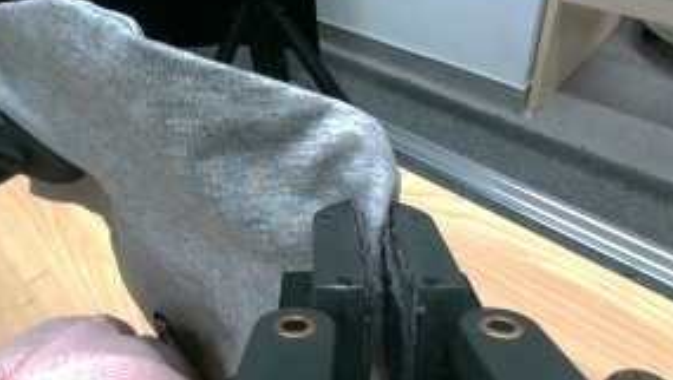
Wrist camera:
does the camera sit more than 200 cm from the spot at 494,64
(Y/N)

N.

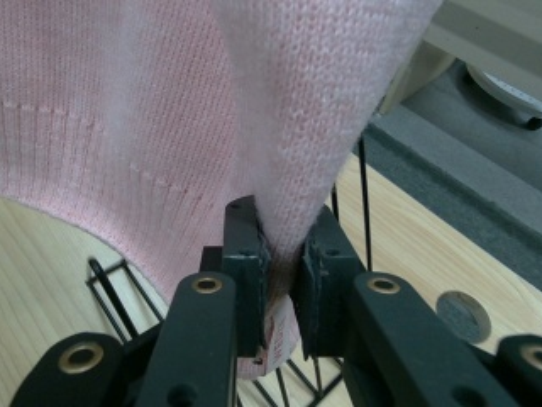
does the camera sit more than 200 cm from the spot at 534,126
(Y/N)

N.

